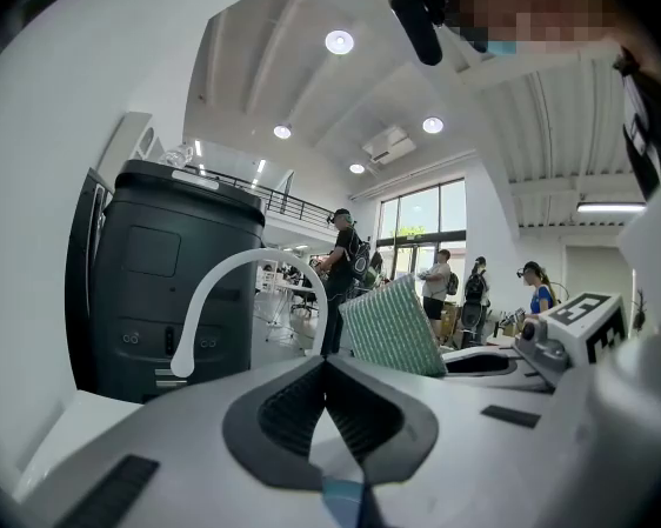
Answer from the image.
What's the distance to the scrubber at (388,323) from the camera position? ~0.151 meters
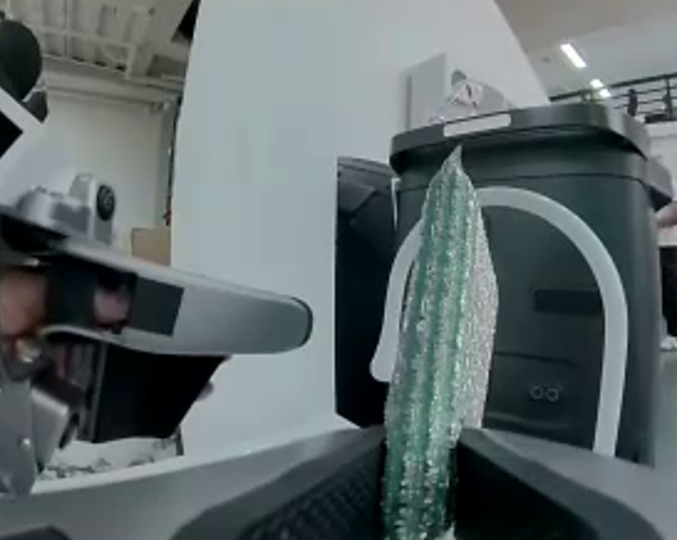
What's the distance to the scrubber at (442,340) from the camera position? ~0.103 meters
